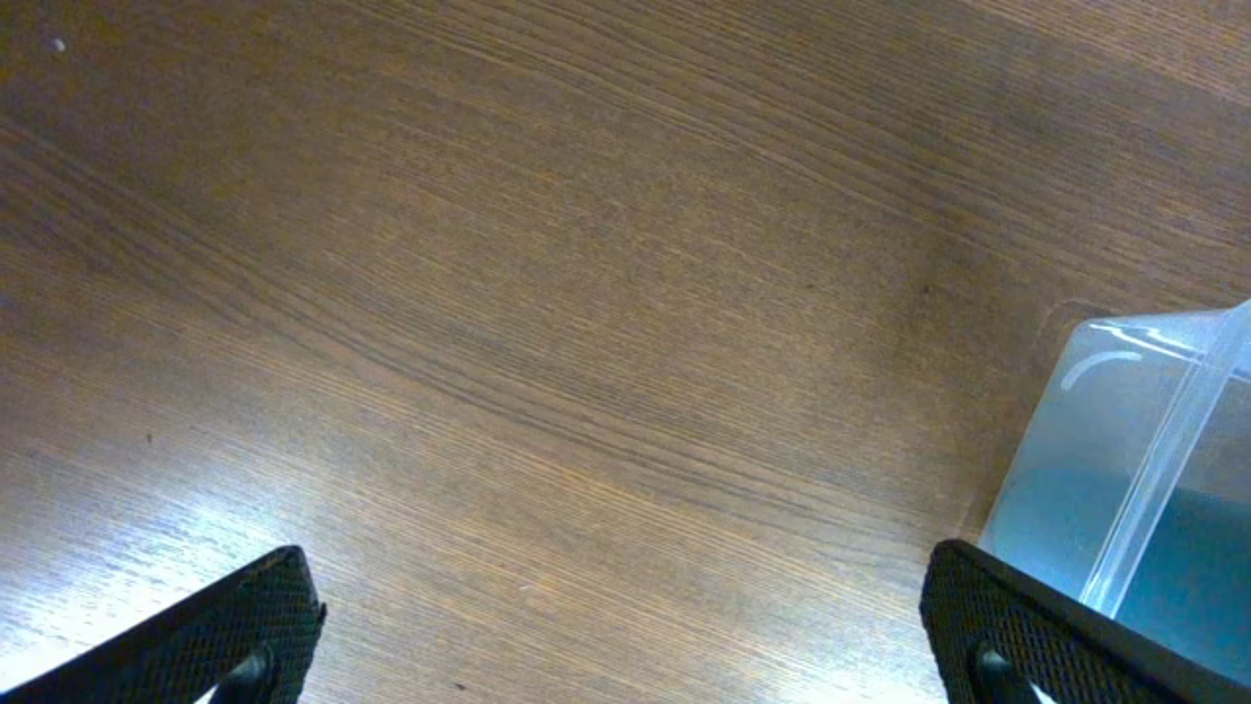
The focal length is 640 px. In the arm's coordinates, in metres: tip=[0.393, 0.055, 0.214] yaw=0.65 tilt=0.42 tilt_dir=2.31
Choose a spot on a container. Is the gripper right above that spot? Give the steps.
Container: at (1122, 507)
Going straight down, the gripper lands at: (641, 403)
Error right in the picture ≈ 0.166 m
Error up in the picture ≈ -0.022 m
Picture right, in the arm's axes = (cos(yaw), sin(yaw)) = (cos(0.65), sin(0.65)) = (0.796, 0.605)
Picture up, in the arm's axes = (-sin(yaw), cos(yaw)) = (-0.605, 0.796)
Move = error right · picture right + error up · picture up = 0.166 · (0.796, 0.605) + (-0.022) · (-0.605, 0.796) = (0.145, 0.083) m
New position = tip + move = (0.393, 0.055) + (0.145, 0.083) = (0.538, 0.138) m
Distance to move = √(0.145² + 0.083²) = 0.167 m
Lined up (within 0.02 m)? 0.167 ≥ 0.02, so no
